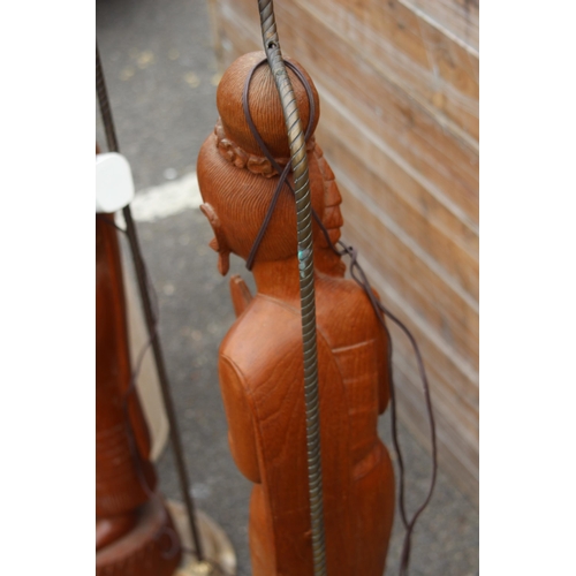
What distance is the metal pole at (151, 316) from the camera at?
Approximately 196.5 cm
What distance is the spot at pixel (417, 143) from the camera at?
Approximately 216.5 cm
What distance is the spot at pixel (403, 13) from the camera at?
Approximately 204.0 cm
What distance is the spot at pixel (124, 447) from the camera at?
Approximately 223.2 cm
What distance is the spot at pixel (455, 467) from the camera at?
Approximately 257.0 cm
